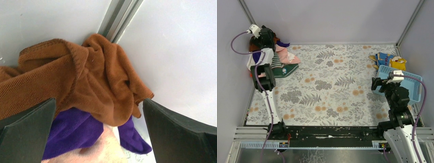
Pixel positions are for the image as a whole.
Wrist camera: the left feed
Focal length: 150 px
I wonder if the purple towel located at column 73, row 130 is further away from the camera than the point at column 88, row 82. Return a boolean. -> false
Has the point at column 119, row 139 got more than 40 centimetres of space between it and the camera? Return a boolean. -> false
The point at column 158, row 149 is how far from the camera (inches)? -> 4.4 inches, roughly.
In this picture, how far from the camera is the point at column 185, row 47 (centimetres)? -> Around 20.8 centimetres.
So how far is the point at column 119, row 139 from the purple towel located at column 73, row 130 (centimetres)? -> Estimated: 16.1 centimetres.
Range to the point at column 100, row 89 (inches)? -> About 9.6 inches.
